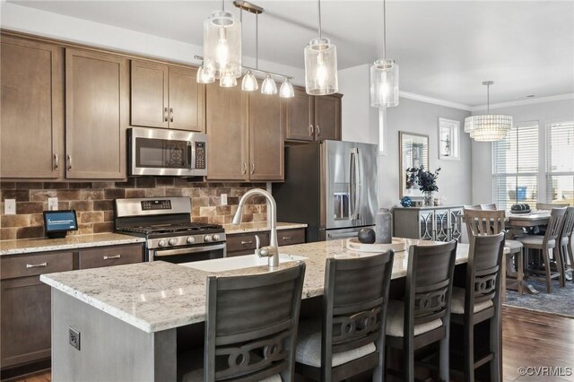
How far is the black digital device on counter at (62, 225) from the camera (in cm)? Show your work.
Edge pixels: (43, 224), (78, 224)
Real size ~ 26.0 cm
Apparent size = 78 - 43 = 35 px
Focal length ~ 460 px
Distance from the camera = focal length * real size / apparent size = 460 * 26.0 / 35 = 341.7 cm
